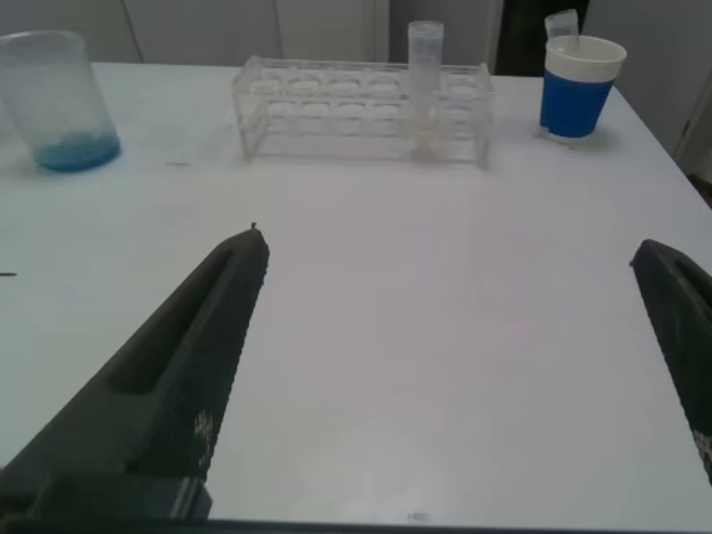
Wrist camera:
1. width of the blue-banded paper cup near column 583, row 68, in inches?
2.5
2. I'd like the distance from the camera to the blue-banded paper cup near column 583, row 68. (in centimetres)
45.6
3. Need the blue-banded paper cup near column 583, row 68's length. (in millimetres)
105
